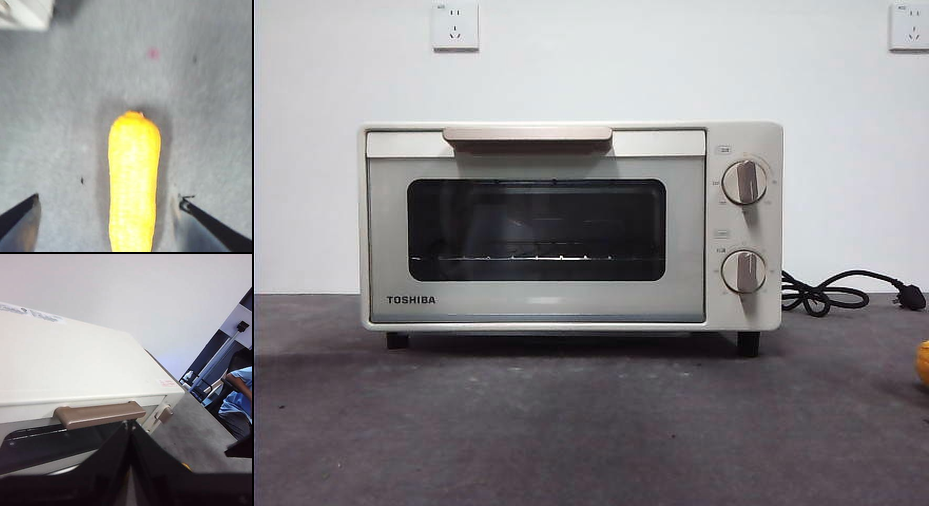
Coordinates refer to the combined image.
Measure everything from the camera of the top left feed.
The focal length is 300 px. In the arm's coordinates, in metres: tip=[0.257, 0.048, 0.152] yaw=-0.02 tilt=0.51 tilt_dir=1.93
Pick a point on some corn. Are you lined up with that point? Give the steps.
Corn: at (133, 192)
Where the gripper would land: (134, 190)
Offset right in the image ≈ -0.001 m
Offset up in the image ≈ -0.001 m
Image right, in the arm's axes = (cos(yaw), sin(yaw)) = (cos(-0.02), sin(-0.02)) = (1.000, -0.020)
Image up, in the arm's axes = (-sin(yaw), cos(yaw)) = (0.020, 1.000)
Move = offset right × image right + offset up × image up = -0.001 × (1.000, -0.020) + (-0.001) × (0.020, 1.000) = (-0.001, -0.001) m
Target = tip + move = (0.257, 0.048) + (-0.001, -0.001) = (0.256, 0.047) m
Distance to move = √((-0.001)² + (-0.001)²) = 0.001 m
Lined up (within 0.02 m)? 0.001 < 0.02, so yes
